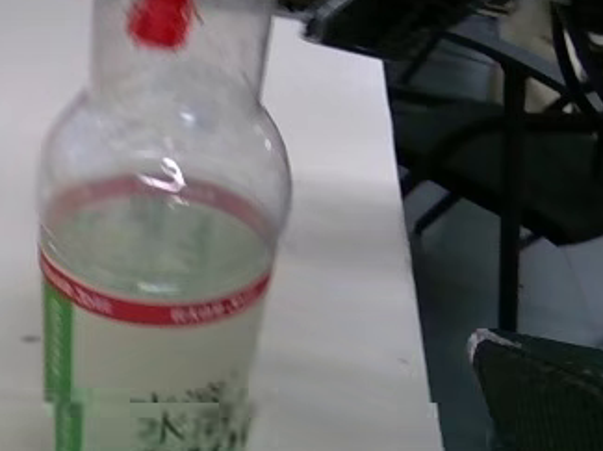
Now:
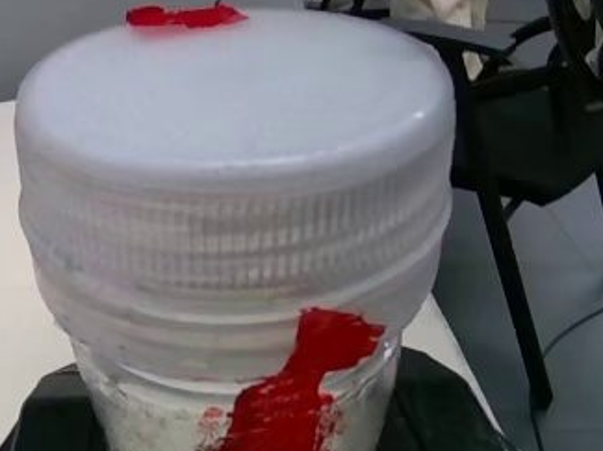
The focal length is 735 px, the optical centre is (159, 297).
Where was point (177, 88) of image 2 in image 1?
out of view
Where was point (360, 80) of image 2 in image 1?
out of view
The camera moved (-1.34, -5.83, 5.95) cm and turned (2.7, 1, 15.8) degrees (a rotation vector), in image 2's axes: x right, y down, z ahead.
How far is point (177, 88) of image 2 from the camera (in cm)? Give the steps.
Match in image 1: out of view, so can't triangulate
Estimated depth ≈ 6.3 cm
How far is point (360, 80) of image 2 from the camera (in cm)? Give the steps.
Match in image 1: out of view, so can't triangulate
Estimated depth ≈ 6.3 cm
